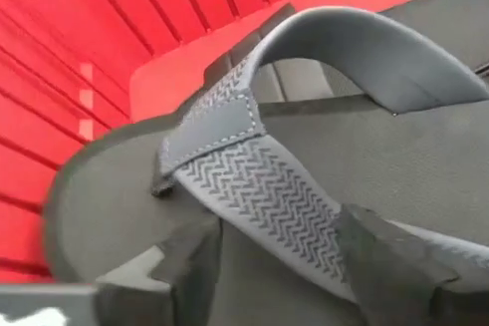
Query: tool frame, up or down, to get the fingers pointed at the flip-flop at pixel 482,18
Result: Up.
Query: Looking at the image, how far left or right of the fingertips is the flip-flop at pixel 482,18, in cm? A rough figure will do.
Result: Right 14 centimetres.
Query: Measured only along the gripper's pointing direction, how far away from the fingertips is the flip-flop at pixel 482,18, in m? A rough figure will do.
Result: 0.12 metres.
